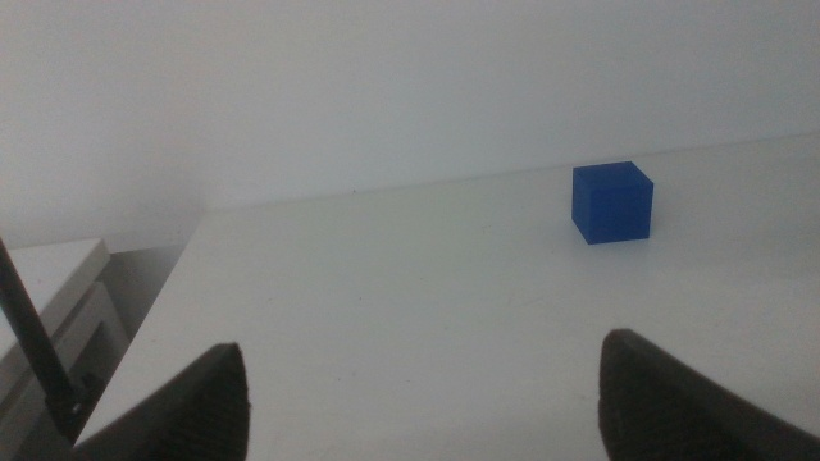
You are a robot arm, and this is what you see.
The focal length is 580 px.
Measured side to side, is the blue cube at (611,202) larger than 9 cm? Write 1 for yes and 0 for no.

0

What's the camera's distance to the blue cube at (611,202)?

47.6 cm

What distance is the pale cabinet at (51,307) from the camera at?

52.8 cm

